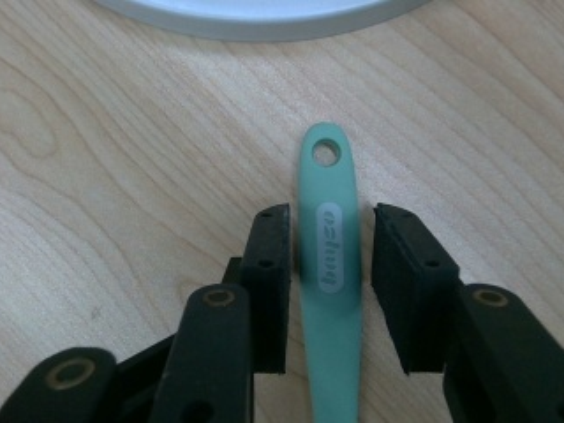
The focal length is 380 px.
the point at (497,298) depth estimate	6.6 cm.
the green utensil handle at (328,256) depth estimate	9.1 cm.
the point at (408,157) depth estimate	11.3 cm.
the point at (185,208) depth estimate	11.5 cm.
